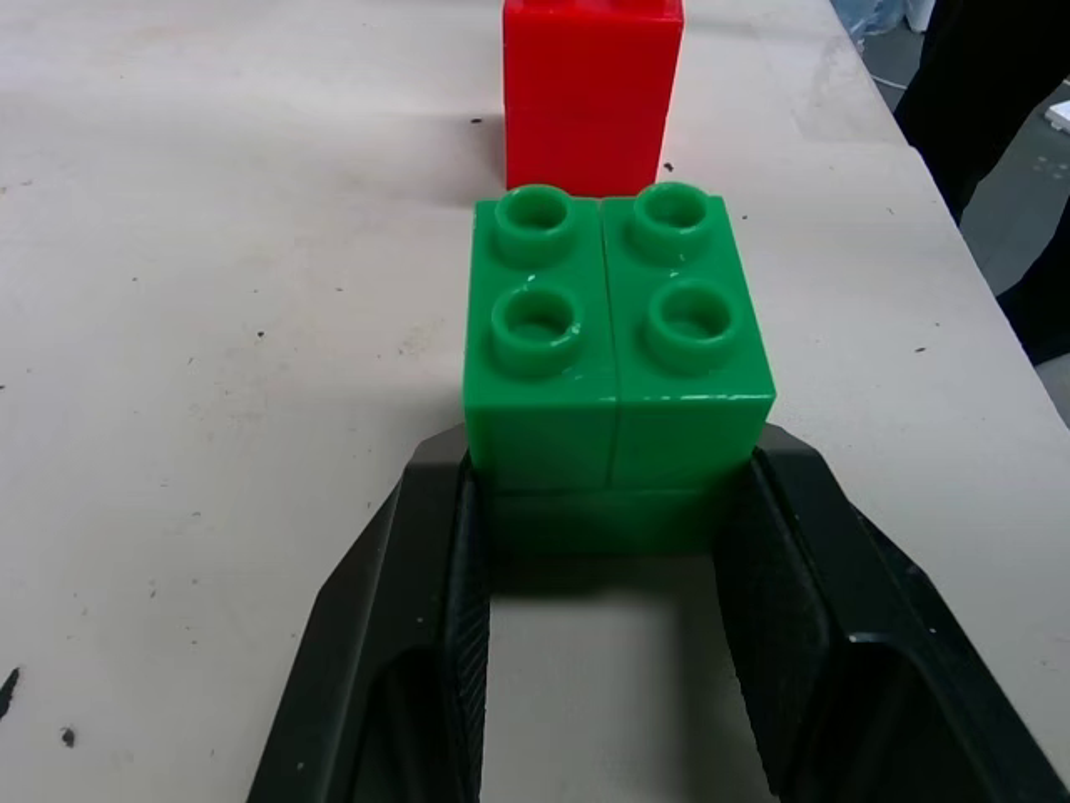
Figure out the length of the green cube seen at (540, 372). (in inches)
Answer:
1.5 in.
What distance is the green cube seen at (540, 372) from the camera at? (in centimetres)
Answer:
7.2 cm.
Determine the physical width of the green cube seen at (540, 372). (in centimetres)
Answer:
1.7 cm.
